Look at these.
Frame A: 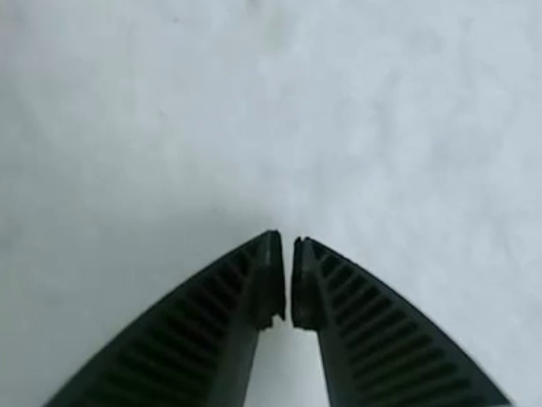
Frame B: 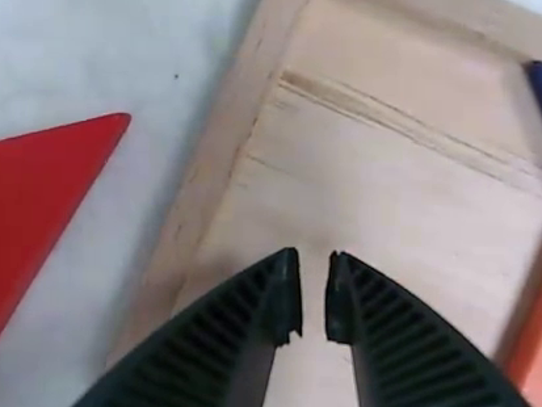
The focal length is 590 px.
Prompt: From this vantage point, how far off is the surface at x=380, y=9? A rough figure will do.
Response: around 13 centimeters

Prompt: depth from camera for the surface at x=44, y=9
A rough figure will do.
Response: around 14 centimeters

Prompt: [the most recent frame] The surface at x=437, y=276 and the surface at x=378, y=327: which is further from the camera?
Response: the surface at x=437, y=276

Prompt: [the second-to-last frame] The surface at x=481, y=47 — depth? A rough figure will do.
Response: around 13 centimeters

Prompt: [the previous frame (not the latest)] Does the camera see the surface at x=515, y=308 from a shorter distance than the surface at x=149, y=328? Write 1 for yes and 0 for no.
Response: 0

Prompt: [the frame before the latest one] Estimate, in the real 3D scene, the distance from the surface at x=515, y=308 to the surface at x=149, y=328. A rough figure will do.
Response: around 8 centimeters

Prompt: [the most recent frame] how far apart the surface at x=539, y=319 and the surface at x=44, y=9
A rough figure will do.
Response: around 13 centimeters

